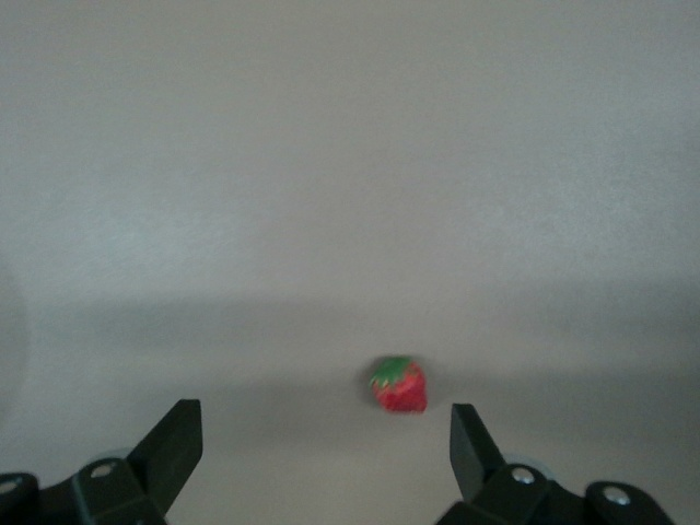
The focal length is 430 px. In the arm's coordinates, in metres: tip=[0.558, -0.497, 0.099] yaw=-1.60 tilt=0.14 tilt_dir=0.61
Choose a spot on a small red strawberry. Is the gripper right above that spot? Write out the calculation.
Small red strawberry: pixel (397, 383)
Going straight down, the gripper lands at: (350, 371)
Offset right in the image ~ 0.028 m
Offset up in the image ~ -0.001 m
Image right, in the arm's axes = (cos(yaw), sin(yaw)) = (cos(-1.60), sin(-1.60)) = (-0.029, -1.000)
Image up, in the arm's axes = (-sin(yaw), cos(yaw)) = (1.000, -0.029)
Move = offset right * image right + offset up * image up = 0.028 * (-0.029, -1.000) + (-0.001) * (1.000, -0.029) = (-0.002, -0.028) m
Goal = tip + move = (0.558, -0.497) + (-0.002, -0.028) = (0.556, -0.525) m
Length of the move = sqrt((-0.002)**2 + (-0.028)**2) = 0.028 m
Lined up (within 0.02 m)? 0.028 >= 0.02, so no
